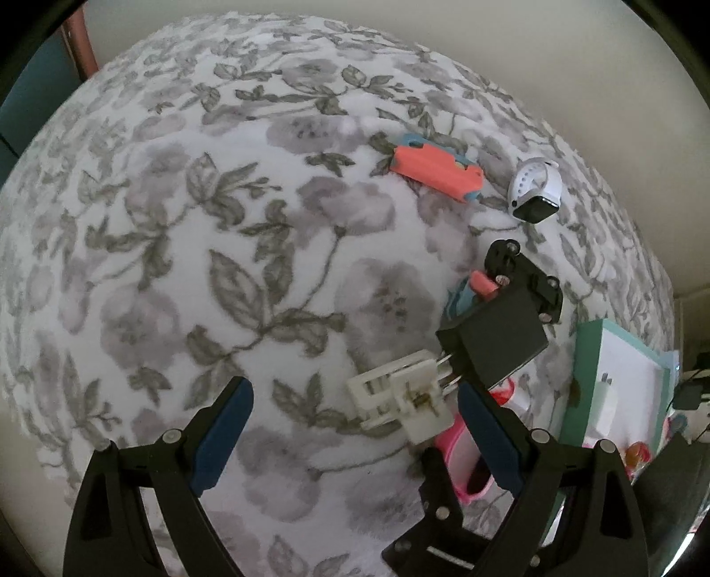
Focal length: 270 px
Prompt: Which one is farther, camera-wise: the surface at (337, 456) or the surface at (459, 193)?
Response: surface at (459, 193)

Prompt: Which one is farther, camera-wise: the surface at (431, 507) or the surface at (574, 413)?
Response: surface at (574, 413)

Prompt: What's the range from the camera to the surface at (326, 120) in millimetres? Leave out the unit.
Response: 172

Prompt: is the camera less than 300 millimetres away from the surface at (450, 136)
(yes/no)
Response: yes

Prompt: From the camera, how far is the surface at (249, 145) in millimetres? Leave out the unit.
Response: 169

